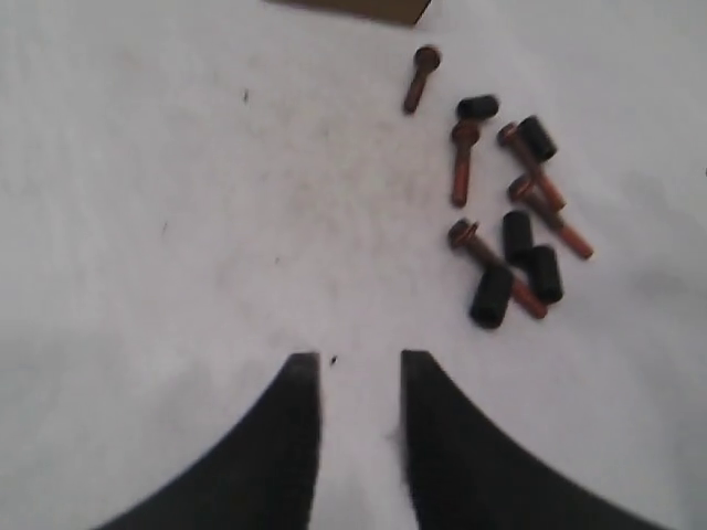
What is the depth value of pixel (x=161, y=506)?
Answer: 6.6 cm or so.
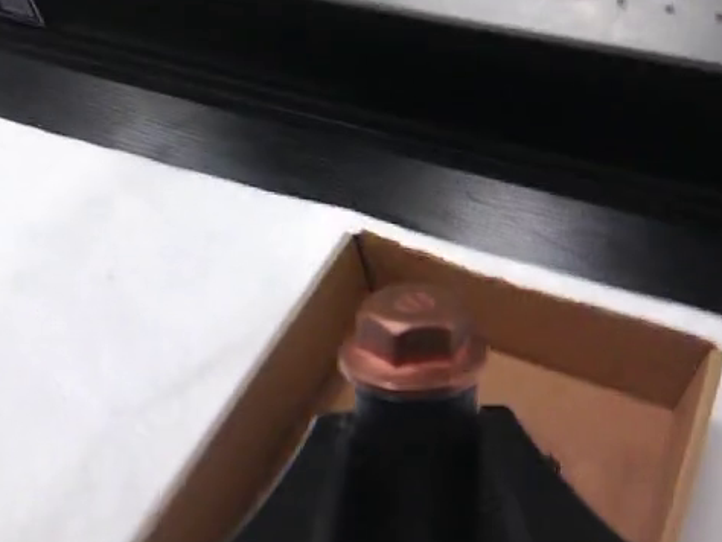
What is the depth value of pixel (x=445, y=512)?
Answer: 10.6 cm or so.
